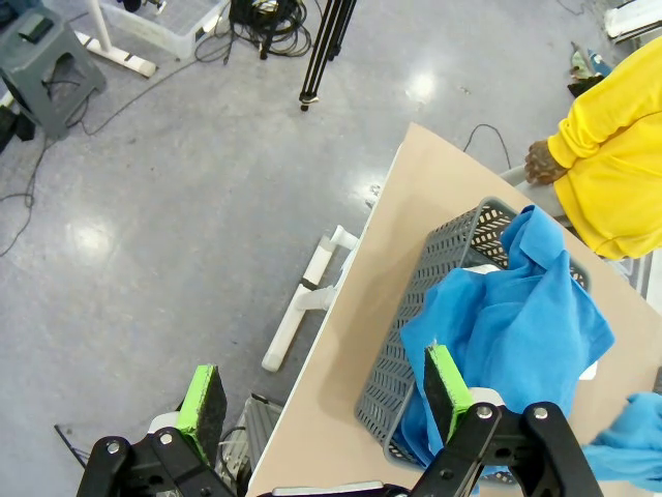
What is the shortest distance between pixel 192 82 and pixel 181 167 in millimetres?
379

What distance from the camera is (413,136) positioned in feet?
1.71

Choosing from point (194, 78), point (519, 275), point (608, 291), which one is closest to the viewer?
point (519, 275)

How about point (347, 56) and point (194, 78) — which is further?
point (347, 56)

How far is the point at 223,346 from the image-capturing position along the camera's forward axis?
1.24m

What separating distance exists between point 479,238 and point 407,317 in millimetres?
154

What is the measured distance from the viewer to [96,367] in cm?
110.7

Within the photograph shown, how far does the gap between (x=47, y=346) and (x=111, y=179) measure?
67.3cm

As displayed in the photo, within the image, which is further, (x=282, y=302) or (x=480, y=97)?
(x=480, y=97)

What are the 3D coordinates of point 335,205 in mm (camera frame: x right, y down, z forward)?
(18, -173, 1413)

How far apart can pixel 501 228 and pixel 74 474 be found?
1.60 meters

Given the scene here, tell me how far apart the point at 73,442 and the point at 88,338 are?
42.7 centimetres

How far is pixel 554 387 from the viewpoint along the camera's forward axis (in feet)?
0.84

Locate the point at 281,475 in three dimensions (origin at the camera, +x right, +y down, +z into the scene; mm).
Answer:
(-62, 282, 409)

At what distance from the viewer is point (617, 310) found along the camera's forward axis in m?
0.60

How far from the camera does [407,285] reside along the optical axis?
48.5 centimetres

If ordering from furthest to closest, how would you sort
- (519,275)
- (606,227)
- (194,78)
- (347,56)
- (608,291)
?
(347,56) → (194,78) → (606,227) → (608,291) → (519,275)

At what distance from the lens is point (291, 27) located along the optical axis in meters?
1.47

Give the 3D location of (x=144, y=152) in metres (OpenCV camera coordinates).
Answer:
(-0.703, -0.371, 1.258)

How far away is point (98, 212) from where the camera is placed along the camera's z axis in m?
1.19

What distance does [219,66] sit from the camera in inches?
54.35

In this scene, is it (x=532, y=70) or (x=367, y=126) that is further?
(x=532, y=70)

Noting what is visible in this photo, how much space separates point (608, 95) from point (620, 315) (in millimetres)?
446
